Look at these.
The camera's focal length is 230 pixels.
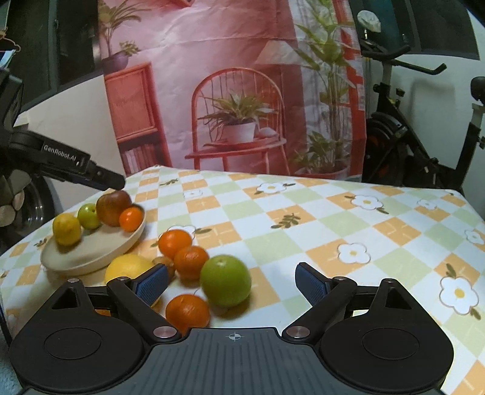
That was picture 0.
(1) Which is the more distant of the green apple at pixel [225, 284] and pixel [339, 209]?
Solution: Pixel [339, 209].
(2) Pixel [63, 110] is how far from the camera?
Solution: Approximately 0.936 m.
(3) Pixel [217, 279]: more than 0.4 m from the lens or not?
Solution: No.
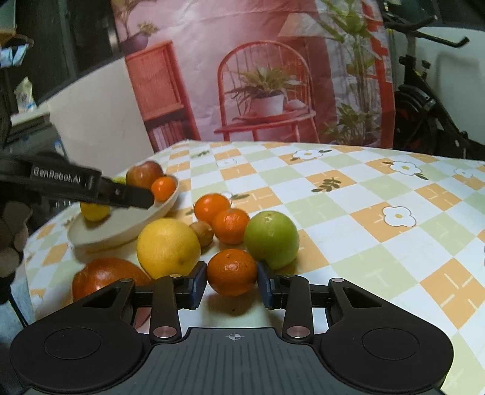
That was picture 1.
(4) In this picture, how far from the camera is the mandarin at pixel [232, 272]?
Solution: Approximately 0.129 m.
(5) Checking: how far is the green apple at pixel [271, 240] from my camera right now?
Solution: Approximately 0.163 m.
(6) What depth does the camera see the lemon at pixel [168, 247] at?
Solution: Approximately 0.171 m.
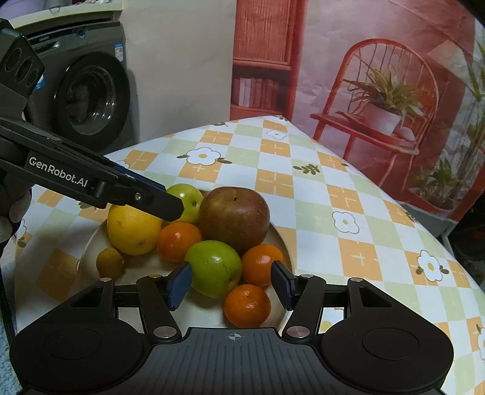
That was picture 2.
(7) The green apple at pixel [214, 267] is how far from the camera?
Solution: Approximately 0.166 m.
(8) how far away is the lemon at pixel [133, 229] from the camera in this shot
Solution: Approximately 0.180 m.
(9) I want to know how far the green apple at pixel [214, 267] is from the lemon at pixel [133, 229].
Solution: Approximately 0.077 m.
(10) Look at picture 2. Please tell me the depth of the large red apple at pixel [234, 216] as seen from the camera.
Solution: Approximately 0.186 m.
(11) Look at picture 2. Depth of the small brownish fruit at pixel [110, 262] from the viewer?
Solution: Approximately 0.179 m.
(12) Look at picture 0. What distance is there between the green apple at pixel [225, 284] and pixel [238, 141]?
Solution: Approximately 0.864 m.
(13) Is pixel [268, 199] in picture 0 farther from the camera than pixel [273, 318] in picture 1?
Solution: Yes.
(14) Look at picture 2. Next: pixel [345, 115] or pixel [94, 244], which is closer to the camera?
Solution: Pixel [94, 244].
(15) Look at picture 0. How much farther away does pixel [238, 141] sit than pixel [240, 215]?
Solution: Approximately 0.610 m.
